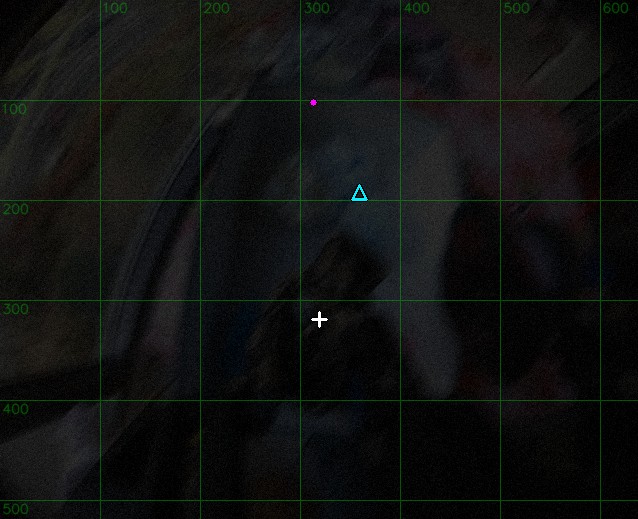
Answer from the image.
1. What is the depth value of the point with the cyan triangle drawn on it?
0.22m
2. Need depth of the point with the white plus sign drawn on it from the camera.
0.08m
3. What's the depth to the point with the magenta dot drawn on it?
0.20m
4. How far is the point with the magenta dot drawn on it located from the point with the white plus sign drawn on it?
0.22m
